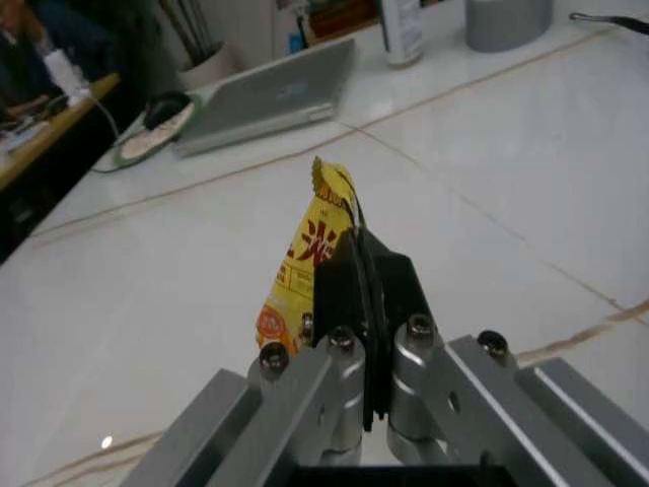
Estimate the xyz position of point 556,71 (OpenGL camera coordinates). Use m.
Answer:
(0.255, 0.143, -0.354)

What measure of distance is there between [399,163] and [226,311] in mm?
214

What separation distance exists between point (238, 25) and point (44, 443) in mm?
2500

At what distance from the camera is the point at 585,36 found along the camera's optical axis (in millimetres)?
372

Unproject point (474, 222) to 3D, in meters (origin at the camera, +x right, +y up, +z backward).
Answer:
(0.128, 0.015, -0.276)

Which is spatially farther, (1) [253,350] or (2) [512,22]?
(2) [512,22]

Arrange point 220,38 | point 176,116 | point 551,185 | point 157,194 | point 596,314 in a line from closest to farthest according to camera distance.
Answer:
1. point 596,314
2. point 551,185
3. point 157,194
4. point 176,116
5. point 220,38

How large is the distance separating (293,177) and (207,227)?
0.396 ft

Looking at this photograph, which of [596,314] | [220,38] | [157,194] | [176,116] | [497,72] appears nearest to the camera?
[596,314]

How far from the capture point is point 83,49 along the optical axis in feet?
6.160

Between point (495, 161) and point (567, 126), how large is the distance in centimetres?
6.9

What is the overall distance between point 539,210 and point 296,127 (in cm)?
33.1

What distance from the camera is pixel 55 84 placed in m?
1.818

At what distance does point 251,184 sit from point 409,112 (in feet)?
0.708

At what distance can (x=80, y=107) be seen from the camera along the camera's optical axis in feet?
4.684

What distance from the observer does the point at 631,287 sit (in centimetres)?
20.4

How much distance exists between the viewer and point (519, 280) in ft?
0.764

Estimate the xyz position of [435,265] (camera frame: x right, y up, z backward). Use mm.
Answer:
(92, -12, -265)

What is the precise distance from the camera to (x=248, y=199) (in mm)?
424

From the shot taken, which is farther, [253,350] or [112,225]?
[112,225]

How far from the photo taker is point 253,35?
7.841 feet

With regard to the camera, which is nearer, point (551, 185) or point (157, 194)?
point (551, 185)

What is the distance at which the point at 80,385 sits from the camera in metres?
0.334
